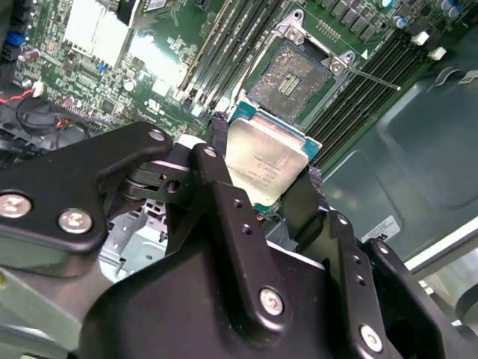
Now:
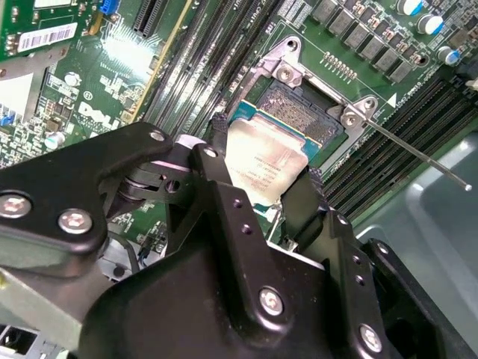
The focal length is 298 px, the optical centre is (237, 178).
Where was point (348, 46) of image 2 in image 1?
[334, 16]
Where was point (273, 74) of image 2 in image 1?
[285, 35]
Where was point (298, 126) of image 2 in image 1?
[301, 73]
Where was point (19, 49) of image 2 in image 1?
[147, 9]
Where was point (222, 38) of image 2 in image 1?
[252, 10]
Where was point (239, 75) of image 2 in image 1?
[262, 36]
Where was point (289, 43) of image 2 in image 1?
[295, 14]
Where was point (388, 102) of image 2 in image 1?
[361, 55]
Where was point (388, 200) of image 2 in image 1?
[365, 131]
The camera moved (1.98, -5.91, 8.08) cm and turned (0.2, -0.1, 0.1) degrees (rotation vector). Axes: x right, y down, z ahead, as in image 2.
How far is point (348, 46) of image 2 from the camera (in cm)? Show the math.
In image 1: (334, 16)
Lens distortion: small
Without the rotation = (334, 16) rotated by (-0.2, 0.1, -0.1) degrees = (334, 17)
Disparity in y = 17 − 46 = -29 px
Pixels from centre = 17 − 178 = -161 px
Depth = (focal length × move down − pixels from centre × move ahead) / disparity = (298 × (-5.91) − (-161) × 8.08) / (-29) = (-1761.18 − (-1300.88)) / (-29) = -460.3 / (-29) = 15.9 cm
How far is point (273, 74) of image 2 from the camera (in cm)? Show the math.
In image 1: (285, 35)
Lens distortion: small
Without the rotation = (285, 35) rotated by (-0.2, 0.1, -0.1) degrees = (285, 36)
Disparity in y = 36 − 74 = -38 px
Pixels from centre = 36 − 178 = -142 px
Depth = (focal length × move down − pixels from centre × move ahead) / disparity = (298 × (-5.91) − (-142) × 8.08) / (-38) = (-1761.18 − (-1147.36)) / (-38) = -613.82 / (-38) = 16.2 cm
